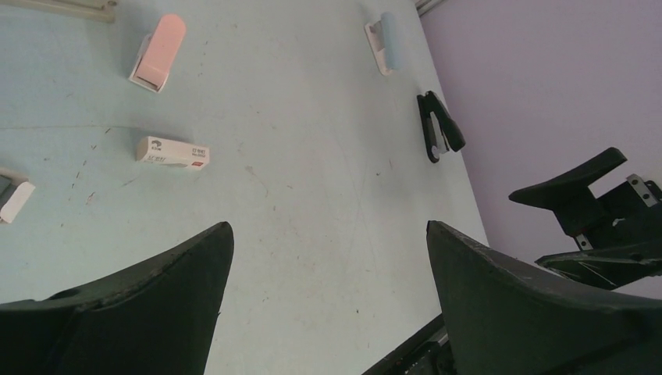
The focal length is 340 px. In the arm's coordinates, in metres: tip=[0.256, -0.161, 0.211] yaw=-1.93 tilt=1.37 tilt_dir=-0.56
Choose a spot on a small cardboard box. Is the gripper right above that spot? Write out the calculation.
Small cardboard box: at (169, 152)
Spot straight below the gripper: (167, 278)
Error right in the picture ≈ -0.028 m
Error up in the picture ≈ 0.100 m
Picture right, in the arm's axes = (cos(yaw), sin(yaw)) = (cos(-1.93), sin(-1.93)) = (-0.352, -0.936)
Picture up, in the arm's axes = (-sin(yaw), cos(yaw)) = (0.936, -0.352)
Move = error right × picture right + error up × picture up = -0.028 × (-0.352, -0.936) + 0.100 × (0.936, -0.352) = (0.103, -0.009) m
New position = tip + move = (0.256, -0.161) + (0.103, -0.009) = (0.359, -0.170) m
Distance to move = √(0.103² + (-0.009)²) = 0.103 m
Lined up (within 0.02 m)? 0.103 ≥ 0.02, so no
